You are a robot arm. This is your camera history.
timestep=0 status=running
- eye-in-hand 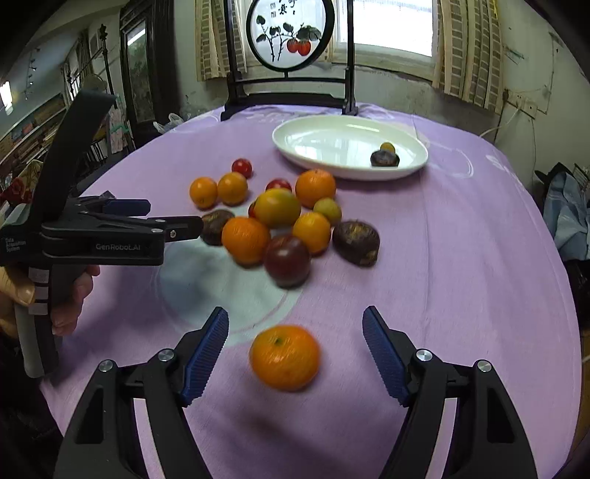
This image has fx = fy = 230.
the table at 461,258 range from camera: 0.190 metres.
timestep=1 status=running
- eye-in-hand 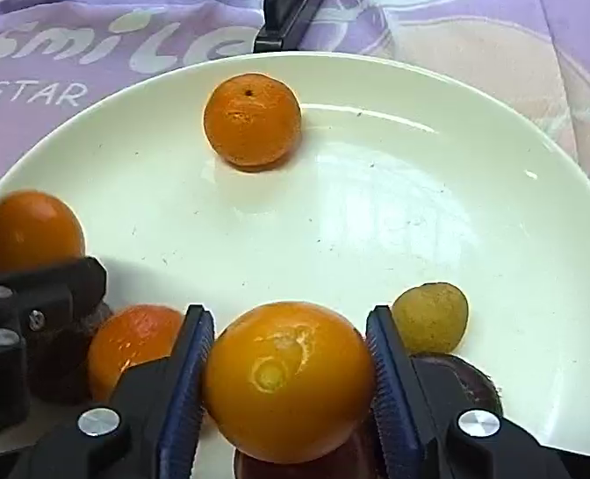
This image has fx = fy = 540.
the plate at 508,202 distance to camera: 0.214 metres.
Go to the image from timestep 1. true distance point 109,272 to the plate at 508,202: 0.170 metres.
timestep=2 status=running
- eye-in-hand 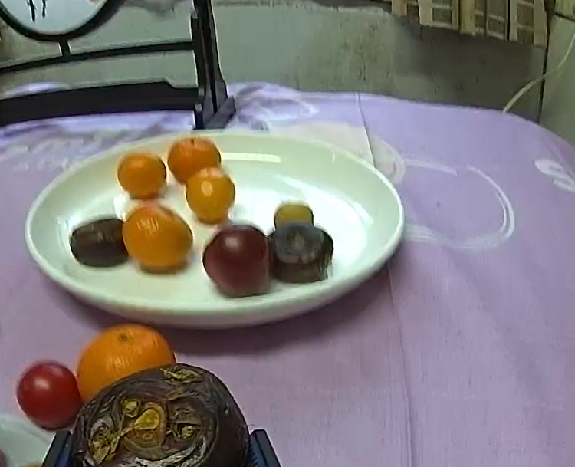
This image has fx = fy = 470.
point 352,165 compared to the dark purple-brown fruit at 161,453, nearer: The dark purple-brown fruit at 161,453.
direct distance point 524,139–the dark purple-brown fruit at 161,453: 0.561 metres.
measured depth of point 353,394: 0.217 metres.
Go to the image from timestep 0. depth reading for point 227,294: 0.182 metres.
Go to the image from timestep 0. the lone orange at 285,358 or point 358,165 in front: The lone orange at 285,358.
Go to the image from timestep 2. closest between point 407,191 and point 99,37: Point 407,191.
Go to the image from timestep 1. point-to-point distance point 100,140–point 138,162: 0.021 metres.
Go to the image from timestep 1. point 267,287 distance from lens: 0.209 metres.
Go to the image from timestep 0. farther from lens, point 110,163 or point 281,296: Point 110,163.
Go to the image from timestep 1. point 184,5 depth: 0.369 metres.
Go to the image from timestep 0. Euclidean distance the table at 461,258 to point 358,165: 0.196 metres.
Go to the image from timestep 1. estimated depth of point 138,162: 0.249 metres.
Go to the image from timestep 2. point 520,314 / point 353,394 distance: 0.129 metres.
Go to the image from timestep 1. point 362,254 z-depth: 0.214 metres.
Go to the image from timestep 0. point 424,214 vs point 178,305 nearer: Point 178,305.
